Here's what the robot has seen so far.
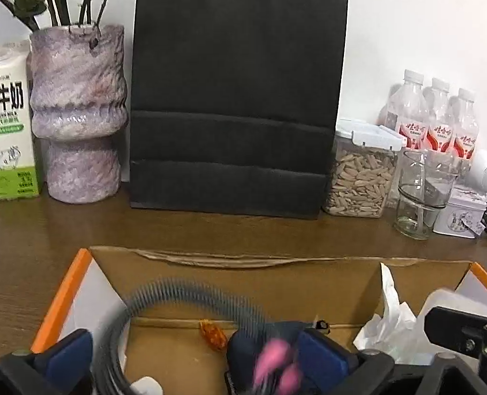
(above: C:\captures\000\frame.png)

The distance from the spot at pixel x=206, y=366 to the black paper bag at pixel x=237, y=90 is 312 mm.
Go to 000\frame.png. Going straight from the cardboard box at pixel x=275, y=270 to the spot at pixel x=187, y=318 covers 78 mm.
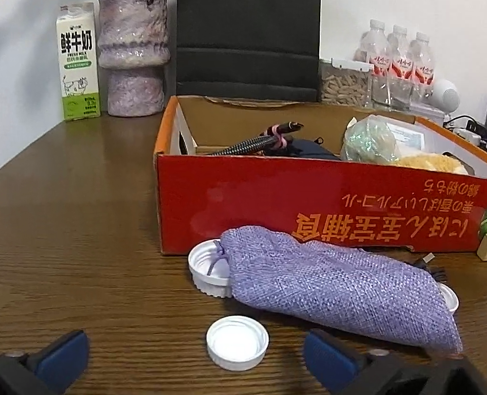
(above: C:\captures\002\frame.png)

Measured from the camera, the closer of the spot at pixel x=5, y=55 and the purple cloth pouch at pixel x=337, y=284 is the purple cloth pouch at pixel x=337, y=284.
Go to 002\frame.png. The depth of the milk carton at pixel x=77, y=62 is 578 mm.
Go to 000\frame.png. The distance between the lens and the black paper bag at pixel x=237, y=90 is 416 mm.
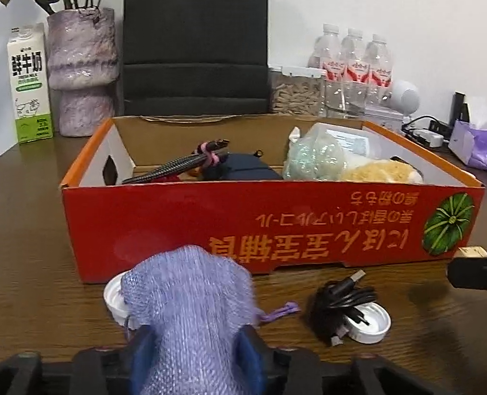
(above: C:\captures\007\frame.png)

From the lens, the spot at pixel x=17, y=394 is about 60 mm away.
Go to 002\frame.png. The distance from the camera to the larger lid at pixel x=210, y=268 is 203 mm.
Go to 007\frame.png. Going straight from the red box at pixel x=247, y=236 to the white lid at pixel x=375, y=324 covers 98 mm.
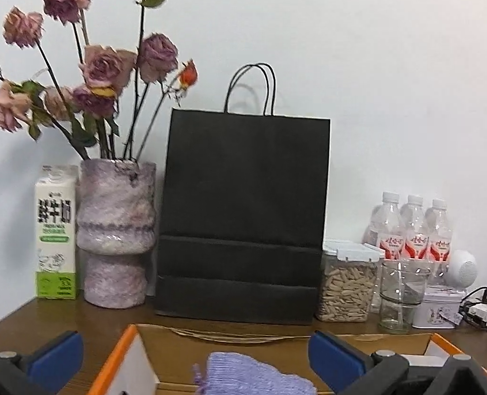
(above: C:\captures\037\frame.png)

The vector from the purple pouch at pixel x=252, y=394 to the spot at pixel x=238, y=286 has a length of 339 mm.
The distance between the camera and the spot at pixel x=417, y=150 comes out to 672 mm.
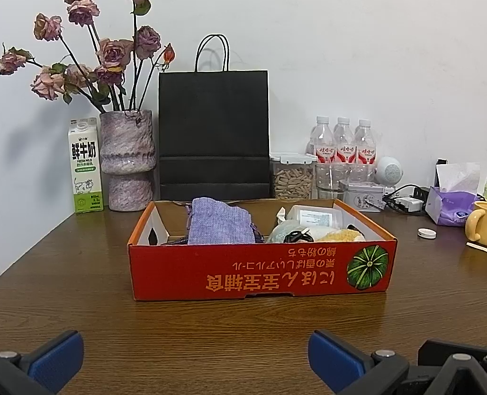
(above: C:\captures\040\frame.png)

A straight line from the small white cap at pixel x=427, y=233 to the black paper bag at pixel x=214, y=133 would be 516 mm long.
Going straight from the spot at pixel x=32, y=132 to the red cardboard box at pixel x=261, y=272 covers 808 mm.
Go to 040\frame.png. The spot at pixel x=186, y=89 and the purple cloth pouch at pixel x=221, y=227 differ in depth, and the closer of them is the purple cloth pouch at pixel x=221, y=227.
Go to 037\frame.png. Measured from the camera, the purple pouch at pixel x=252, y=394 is 198 mm away.
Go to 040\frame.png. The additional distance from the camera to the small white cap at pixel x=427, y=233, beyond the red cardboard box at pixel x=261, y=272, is 260 mm.
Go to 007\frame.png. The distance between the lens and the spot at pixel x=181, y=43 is 575 mm.
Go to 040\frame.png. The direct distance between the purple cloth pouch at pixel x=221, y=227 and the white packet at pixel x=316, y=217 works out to 177 mm.
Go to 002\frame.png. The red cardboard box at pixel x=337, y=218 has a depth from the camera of 233 mm.
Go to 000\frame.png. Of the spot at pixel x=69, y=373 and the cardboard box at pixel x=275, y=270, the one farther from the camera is the cardboard box at pixel x=275, y=270.
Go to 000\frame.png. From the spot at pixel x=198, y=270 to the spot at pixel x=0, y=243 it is 269 mm.
